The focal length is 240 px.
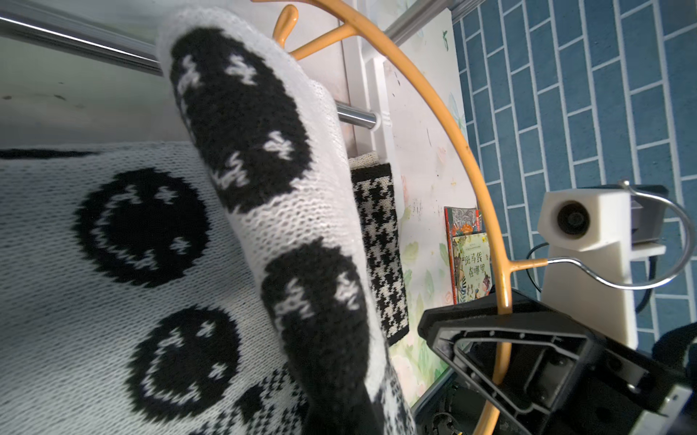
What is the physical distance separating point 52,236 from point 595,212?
0.895 ft

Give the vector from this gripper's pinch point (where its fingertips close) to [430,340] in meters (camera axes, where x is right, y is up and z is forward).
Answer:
(0.051, -0.011, 0.048)

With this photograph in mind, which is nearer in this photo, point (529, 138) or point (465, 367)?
point (465, 367)

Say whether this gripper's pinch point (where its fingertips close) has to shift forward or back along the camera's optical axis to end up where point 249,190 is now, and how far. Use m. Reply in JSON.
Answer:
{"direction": "back", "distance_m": 0.018}

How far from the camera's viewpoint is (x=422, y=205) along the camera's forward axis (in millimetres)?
422

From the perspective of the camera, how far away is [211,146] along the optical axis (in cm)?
7.9

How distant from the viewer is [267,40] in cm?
9.5

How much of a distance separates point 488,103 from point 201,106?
2.282 feet

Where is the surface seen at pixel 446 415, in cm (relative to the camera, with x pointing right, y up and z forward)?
(16.8, -28.3, 39.2)

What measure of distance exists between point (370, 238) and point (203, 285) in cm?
17.1

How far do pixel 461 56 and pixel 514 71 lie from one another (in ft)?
0.445

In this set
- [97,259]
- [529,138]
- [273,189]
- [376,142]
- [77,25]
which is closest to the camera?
[273,189]

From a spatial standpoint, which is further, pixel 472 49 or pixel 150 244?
pixel 472 49

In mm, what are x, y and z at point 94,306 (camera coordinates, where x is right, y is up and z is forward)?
(-128, -38, 126)

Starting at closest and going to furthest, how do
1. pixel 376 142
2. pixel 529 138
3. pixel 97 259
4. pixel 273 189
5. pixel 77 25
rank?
1. pixel 273 189
2. pixel 97 259
3. pixel 77 25
4. pixel 376 142
5. pixel 529 138

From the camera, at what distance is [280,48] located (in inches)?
3.85

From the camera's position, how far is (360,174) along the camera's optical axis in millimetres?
260

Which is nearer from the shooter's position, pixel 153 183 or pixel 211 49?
pixel 211 49

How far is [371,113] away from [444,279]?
315 mm

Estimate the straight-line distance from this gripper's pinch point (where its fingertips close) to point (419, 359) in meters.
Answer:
0.342

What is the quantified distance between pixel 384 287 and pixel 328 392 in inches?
9.08

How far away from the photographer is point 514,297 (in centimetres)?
16.7

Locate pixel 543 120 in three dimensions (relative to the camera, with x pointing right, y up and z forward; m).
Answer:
(0.433, 0.216, 0.525)

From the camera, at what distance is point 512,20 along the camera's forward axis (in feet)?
1.761

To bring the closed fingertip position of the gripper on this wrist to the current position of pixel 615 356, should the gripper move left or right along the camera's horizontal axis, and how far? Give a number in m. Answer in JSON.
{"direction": "right", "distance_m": 0.138}

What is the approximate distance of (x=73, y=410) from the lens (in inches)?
4.56

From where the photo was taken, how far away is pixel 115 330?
130 mm
